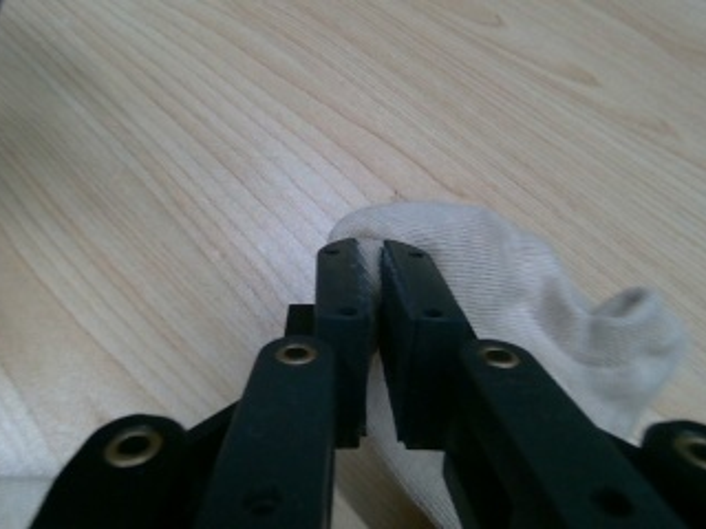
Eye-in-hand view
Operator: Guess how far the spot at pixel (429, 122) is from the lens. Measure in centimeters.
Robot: It's about 18.2 centimeters away.
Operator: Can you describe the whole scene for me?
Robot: A black two-fingered gripper reaches in from the bottom of the view over a light surface with a wood-grain pattern. Between and beside its fingers is a crumpled, off-white knitted cloth item that looks like a sock. The rest of the surface is mostly bare.
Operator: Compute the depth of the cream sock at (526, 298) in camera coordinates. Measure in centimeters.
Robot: It's roughly 11.3 centimeters from the lens.
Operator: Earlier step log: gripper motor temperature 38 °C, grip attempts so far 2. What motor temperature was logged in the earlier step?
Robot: 38 °C
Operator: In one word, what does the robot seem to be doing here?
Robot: Grasping
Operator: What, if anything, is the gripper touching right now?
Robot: The gripper's fingers are pinching a piece of soft, pale ribbed fabric that looks like a sock.
